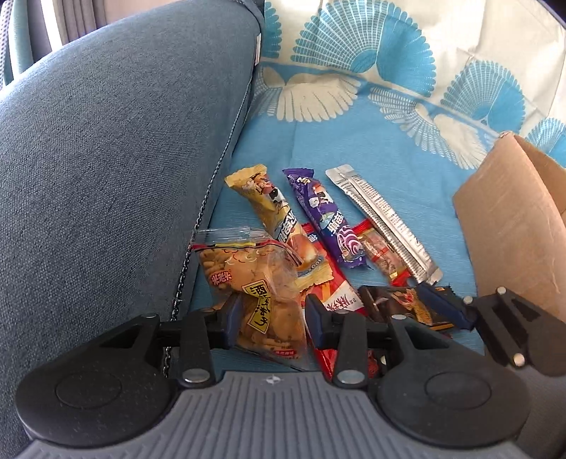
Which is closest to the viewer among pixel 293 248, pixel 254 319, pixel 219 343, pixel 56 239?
pixel 56 239

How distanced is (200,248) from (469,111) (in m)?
0.579

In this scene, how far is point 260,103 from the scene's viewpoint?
37.0 centimetres

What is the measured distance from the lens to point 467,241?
26.0 cm

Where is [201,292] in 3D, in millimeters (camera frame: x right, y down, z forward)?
(-61, 47, 209)

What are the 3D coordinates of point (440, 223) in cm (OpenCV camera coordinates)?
(20.2, -1.6, 27.5)

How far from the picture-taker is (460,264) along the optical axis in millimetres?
247

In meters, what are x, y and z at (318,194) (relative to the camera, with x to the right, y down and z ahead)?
(0.040, -0.040, 0.243)

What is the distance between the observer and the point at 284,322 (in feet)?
0.517

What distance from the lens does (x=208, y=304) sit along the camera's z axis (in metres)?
0.203

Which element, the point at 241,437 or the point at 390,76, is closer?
the point at 241,437

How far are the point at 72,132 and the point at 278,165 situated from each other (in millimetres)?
234

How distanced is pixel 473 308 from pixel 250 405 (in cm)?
16.4

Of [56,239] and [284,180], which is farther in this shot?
[284,180]

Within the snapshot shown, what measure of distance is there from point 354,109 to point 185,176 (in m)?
0.330

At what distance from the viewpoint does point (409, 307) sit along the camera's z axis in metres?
0.181

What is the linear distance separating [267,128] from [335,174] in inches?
4.67

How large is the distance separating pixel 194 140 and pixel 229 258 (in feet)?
0.268

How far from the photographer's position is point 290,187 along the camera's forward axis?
0.275 metres

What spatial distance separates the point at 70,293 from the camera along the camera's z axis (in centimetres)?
6.8

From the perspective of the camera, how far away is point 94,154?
0.087 metres

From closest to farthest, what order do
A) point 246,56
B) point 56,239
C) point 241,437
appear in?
point 241,437 → point 56,239 → point 246,56

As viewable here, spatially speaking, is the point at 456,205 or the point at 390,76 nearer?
the point at 456,205
